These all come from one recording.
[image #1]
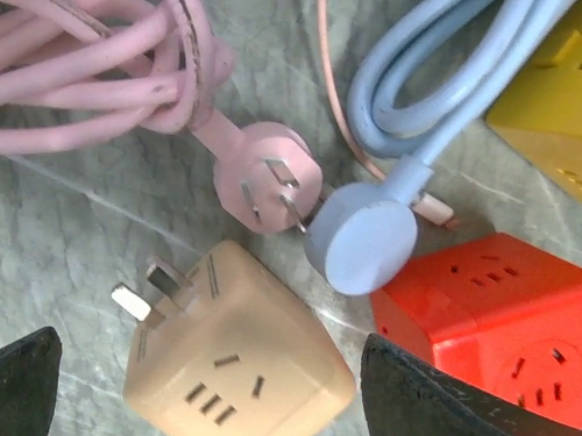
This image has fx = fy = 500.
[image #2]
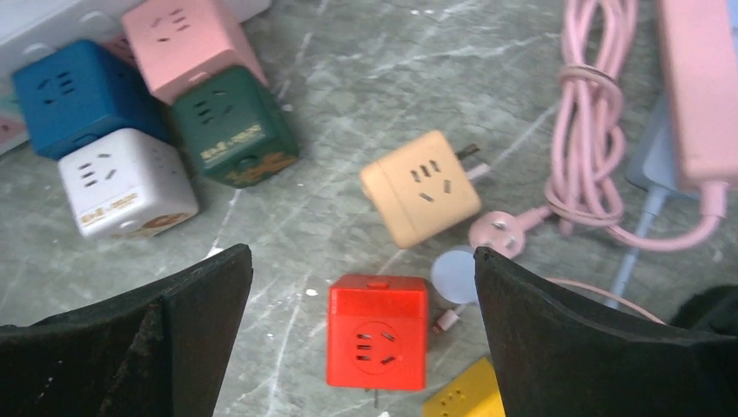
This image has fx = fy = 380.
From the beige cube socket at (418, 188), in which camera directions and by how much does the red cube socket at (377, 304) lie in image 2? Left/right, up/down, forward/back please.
2.4 cm to the left; 6.8 cm down; 0.3 cm back
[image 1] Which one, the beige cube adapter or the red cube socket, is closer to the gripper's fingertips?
the beige cube adapter
